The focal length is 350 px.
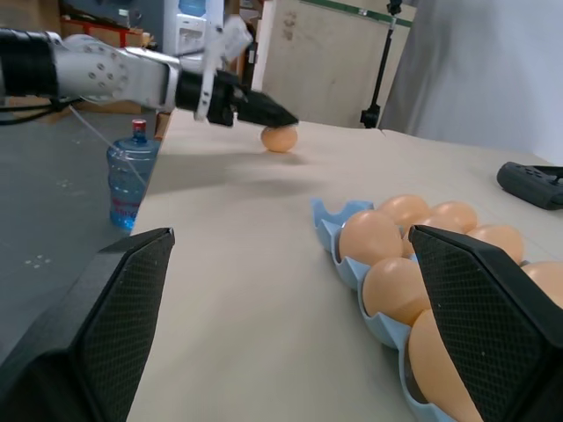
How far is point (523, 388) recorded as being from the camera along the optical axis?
5.9 centimetres

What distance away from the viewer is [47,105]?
34.0cm

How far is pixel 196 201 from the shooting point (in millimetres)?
319

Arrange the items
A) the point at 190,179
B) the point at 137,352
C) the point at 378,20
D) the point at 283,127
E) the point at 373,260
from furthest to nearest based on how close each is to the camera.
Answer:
1. the point at 378,20
2. the point at 283,127
3. the point at 190,179
4. the point at 373,260
5. the point at 137,352

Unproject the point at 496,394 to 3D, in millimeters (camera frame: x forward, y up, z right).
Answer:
(66, -35, 42)

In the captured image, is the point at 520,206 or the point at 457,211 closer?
the point at 457,211

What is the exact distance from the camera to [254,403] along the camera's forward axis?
0.16 m

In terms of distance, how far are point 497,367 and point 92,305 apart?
7.6cm

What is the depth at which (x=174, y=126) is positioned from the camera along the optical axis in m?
0.52

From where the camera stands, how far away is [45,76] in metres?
0.30

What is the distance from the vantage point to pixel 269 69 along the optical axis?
1262mm

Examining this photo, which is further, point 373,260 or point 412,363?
point 373,260

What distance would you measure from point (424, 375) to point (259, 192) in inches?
9.64

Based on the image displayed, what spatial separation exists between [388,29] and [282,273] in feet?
4.11

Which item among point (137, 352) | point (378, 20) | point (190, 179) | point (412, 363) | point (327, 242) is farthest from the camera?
point (378, 20)

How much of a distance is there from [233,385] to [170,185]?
21.8 cm

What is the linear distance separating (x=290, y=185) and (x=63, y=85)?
24.1 centimetres

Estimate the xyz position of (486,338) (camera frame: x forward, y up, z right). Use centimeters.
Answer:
(6.9, -2.6, 4.2)

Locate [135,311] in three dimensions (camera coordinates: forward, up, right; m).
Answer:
(0.074, -0.022, -0.030)

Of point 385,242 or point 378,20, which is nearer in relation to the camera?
point 385,242

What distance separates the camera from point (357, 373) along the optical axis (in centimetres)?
18.3

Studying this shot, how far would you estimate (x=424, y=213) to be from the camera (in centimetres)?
27.5
